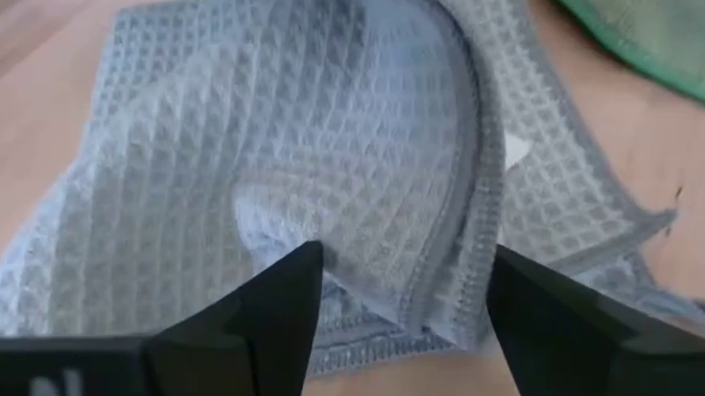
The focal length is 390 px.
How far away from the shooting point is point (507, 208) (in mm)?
128

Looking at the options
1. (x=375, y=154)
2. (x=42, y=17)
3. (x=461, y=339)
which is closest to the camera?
(x=461, y=339)

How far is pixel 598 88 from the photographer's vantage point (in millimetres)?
156

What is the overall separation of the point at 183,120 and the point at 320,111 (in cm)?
4.5

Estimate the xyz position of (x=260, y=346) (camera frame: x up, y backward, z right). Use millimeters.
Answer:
(-25, -66, -16)

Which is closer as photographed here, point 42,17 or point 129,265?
point 129,265

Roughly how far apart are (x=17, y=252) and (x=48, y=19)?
0.190 metres

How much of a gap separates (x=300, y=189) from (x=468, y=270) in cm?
5.5

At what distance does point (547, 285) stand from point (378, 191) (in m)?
0.048

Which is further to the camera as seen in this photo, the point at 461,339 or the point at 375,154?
the point at 375,154

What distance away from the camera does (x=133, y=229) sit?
117 mm

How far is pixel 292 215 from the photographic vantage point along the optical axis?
4.51 inches

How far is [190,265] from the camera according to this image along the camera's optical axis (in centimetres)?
12.2

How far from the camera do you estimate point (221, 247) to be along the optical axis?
12.6 centimetres

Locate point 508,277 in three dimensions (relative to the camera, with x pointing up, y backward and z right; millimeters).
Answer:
(-18, -85, 35)

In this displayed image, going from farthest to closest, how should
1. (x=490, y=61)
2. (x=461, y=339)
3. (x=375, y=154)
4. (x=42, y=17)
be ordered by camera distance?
1. (x=42, y=17)
2. (x=490, y=61)
3. (x=375, y=154)
4. (x=461, y=339)

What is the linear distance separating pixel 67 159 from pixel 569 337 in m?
0.203

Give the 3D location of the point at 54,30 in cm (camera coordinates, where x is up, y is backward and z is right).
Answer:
(9.4, -22.4, -16.7)

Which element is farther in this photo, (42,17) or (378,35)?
(42,17)

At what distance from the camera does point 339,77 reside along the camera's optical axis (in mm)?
131

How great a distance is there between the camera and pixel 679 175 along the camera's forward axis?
13.4 cm

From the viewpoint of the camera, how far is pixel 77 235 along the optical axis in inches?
4.28
